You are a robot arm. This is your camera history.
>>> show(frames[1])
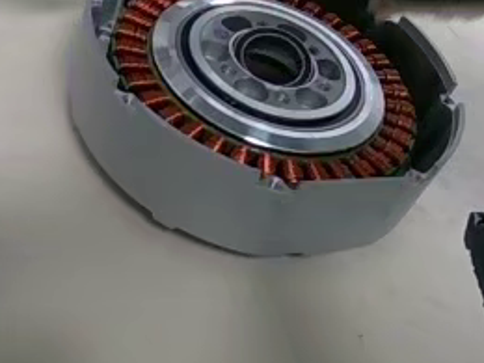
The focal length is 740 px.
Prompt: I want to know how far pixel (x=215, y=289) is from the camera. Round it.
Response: about 15 centimetres

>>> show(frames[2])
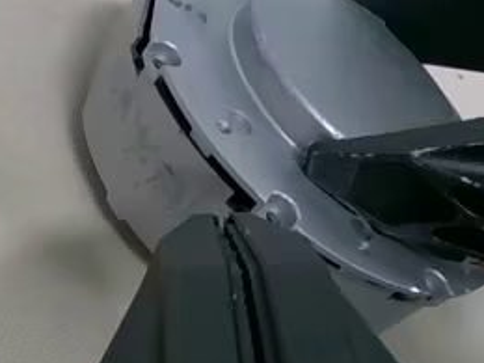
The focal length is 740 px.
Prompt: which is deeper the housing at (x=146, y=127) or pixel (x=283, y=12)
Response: pixel (x=283, y=12)

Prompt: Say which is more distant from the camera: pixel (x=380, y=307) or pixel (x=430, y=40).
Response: pixel (x=430, y=40)

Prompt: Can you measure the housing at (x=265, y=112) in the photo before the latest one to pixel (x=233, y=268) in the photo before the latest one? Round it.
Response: about 3 centimetres

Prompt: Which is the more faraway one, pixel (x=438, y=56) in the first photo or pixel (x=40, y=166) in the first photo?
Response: pixel (x=438, y=56) in the first photo

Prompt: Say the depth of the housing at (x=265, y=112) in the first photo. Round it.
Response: about 16 centimetres

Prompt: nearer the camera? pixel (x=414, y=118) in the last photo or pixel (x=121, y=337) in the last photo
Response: pixel (x=121, y=337) in the last photo

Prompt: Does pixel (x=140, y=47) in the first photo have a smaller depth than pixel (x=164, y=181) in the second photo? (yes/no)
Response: no

